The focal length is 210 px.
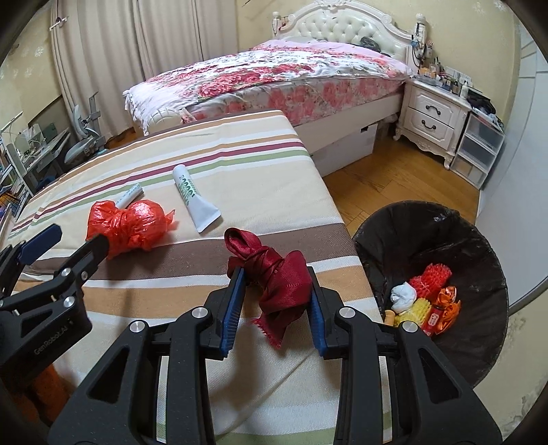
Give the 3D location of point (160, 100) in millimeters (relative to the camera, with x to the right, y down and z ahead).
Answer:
(-324, -341, 464)

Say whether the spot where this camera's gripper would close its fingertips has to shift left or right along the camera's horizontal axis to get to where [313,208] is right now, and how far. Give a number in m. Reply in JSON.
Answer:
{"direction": "right", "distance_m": 0.030}

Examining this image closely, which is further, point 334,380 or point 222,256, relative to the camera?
point 222,256

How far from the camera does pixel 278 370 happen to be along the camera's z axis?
92 mm

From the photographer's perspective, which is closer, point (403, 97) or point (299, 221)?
point (299, 221)

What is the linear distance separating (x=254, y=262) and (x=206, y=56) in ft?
10.216

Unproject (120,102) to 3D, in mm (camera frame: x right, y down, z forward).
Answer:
(-1879, -1434, 1750)

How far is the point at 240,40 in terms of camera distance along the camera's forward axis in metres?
2.217

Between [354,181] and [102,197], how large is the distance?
3.826 ft

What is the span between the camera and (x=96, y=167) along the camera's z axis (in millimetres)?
281

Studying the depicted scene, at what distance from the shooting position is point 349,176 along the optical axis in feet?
3.827

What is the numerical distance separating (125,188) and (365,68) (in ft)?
3.813

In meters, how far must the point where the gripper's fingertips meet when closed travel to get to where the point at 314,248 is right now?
0.034

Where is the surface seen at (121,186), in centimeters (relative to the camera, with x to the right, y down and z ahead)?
(-20.2, -4.5, 22.2)

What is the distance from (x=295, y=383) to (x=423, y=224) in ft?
0.951

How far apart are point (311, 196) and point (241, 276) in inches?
3.80

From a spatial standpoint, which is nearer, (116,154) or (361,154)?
(116,154)

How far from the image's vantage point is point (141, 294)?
0.125 m

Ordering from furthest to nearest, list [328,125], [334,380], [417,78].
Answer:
1. [417,78]
2. [328,125]
3. [334,380]

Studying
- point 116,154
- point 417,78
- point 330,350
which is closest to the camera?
point 330,350

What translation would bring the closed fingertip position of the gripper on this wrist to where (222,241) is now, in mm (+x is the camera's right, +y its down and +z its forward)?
(-40, -21, 23)

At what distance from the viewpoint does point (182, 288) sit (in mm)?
129

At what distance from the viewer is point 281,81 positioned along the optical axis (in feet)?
1.948

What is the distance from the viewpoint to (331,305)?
0.083 meters

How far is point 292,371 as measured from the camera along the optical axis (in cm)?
9.1

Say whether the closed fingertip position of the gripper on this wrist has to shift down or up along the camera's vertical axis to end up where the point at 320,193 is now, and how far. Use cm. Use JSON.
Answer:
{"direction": "up", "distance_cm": 6.0}

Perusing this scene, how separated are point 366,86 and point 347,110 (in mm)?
202
